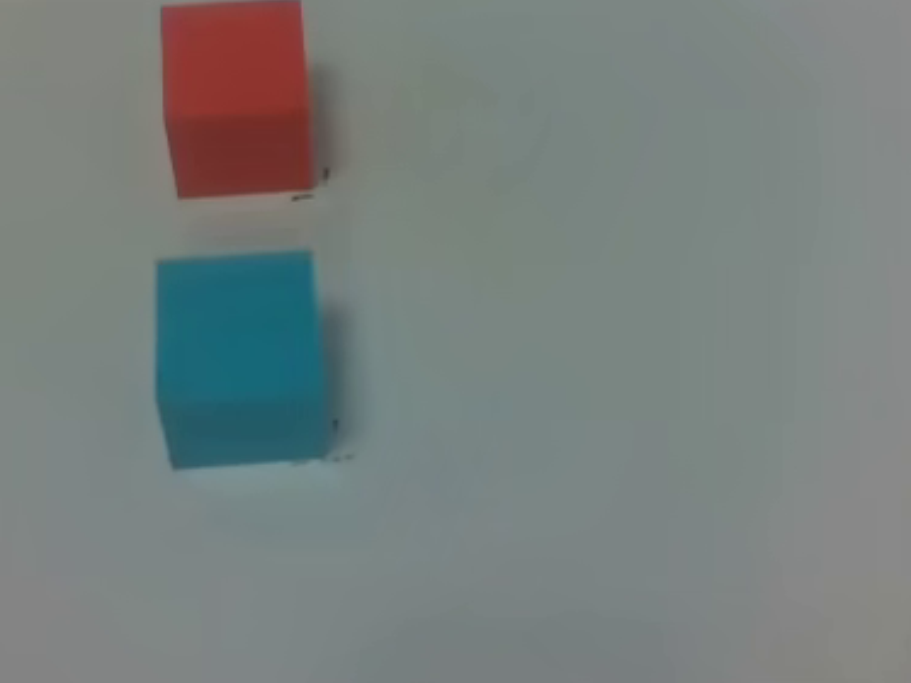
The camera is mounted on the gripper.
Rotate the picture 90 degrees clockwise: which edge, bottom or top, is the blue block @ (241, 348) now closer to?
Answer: top
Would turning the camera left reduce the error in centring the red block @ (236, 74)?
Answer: yes
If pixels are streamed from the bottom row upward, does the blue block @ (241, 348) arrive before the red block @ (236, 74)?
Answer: yes
